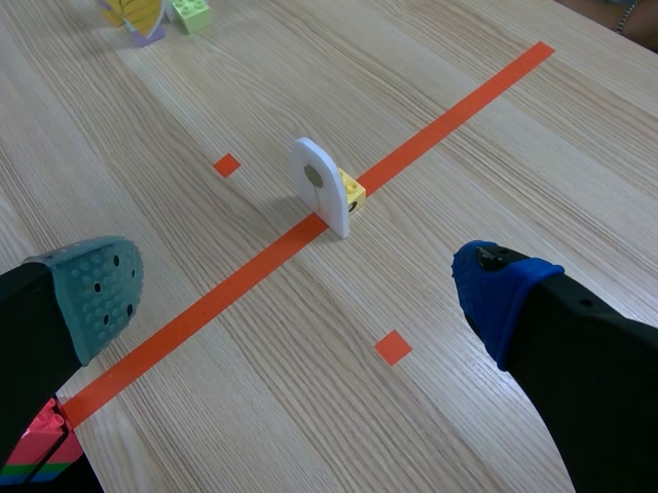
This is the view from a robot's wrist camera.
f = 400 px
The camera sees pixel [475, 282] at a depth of 4 inches.
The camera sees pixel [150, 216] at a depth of 14 inches.
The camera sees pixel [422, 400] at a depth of 11 inches.
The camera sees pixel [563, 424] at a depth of 3 inches.
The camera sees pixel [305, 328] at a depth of 12 inches.
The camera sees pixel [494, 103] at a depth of 15 inches.
